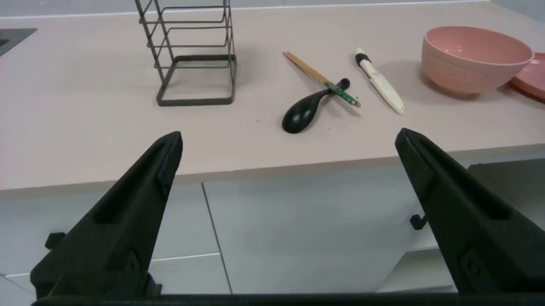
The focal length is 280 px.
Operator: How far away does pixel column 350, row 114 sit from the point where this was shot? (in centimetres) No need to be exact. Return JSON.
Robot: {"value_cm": 40}
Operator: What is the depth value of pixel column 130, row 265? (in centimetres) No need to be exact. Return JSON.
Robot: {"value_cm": 8}
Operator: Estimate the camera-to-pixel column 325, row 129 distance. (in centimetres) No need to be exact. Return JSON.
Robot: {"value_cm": 38}
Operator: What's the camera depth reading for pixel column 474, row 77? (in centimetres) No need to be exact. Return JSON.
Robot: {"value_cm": 39}
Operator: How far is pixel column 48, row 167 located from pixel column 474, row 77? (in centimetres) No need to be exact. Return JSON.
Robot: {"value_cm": 58}
